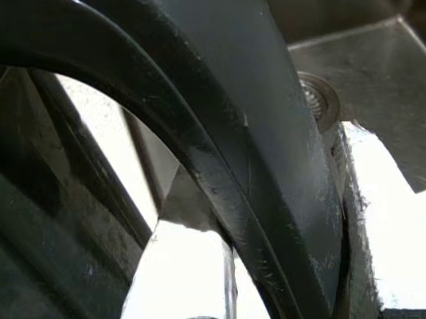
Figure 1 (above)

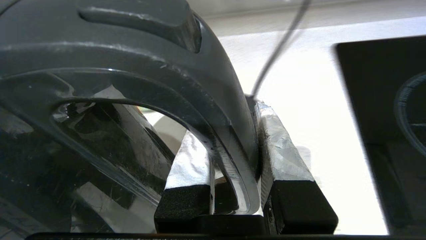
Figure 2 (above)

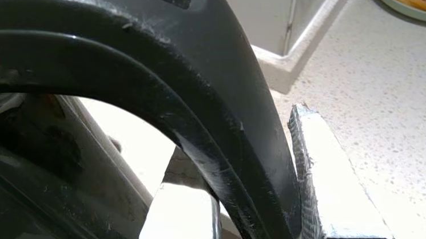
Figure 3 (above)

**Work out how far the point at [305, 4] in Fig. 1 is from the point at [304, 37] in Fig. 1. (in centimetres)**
5.9

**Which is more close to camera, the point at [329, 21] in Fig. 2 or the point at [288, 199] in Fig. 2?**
point at [288, 199] in Fig. 2

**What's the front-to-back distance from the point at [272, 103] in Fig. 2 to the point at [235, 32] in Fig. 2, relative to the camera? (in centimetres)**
8.0

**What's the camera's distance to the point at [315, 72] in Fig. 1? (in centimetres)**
79.1

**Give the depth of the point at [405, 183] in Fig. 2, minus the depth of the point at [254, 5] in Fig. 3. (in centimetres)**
-12.2

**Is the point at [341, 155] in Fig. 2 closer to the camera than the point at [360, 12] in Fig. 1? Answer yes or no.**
yes

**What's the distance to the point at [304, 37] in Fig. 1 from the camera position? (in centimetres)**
81.6

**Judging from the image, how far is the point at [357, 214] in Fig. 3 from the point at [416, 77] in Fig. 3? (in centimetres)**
48.1

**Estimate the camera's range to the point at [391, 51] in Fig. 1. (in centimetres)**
81.6

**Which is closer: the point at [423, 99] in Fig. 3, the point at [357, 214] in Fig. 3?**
point at [357, 214] in Fig. 3

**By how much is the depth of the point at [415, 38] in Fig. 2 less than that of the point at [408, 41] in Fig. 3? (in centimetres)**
13.5

